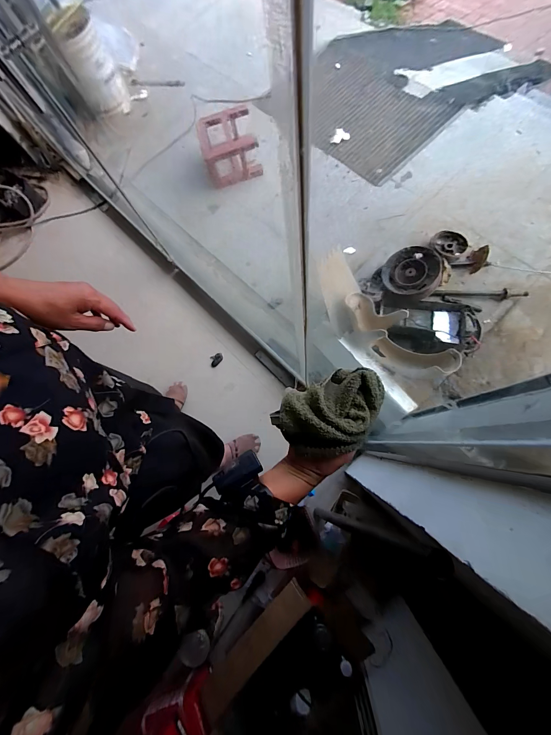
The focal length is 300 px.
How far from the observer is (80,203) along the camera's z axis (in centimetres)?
182.3

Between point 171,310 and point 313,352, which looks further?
point 171,310

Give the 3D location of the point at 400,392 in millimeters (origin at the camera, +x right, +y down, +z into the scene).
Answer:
(508, 98, 1231)

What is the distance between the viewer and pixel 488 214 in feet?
4.81

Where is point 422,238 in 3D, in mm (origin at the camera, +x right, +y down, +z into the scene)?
(711, -632, 1461)

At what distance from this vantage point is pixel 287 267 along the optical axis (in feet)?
4.95

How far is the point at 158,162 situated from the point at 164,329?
45.84 inches

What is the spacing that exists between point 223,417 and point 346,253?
100.5 cm

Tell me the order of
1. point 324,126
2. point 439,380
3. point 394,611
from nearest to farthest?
point 394,611 < point 439,380 < point 324,126

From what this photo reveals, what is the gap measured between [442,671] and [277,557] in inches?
21.65

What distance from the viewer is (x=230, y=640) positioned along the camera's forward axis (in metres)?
1.06

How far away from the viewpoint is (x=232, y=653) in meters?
1.01

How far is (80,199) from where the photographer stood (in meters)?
1.83

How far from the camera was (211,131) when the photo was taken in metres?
1.73

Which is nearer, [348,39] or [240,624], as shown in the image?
[240,624]

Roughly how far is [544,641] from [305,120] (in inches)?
92.66

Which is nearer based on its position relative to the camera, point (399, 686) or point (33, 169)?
point (399, 686)

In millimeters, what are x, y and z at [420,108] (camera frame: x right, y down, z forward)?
(829, -1489, 1715)

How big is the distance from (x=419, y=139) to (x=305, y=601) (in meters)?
2.25

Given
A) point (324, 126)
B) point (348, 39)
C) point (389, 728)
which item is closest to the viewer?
point (389, 728)

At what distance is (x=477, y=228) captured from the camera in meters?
1.45

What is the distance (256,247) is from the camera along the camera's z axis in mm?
1601

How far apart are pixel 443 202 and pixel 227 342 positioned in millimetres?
1305
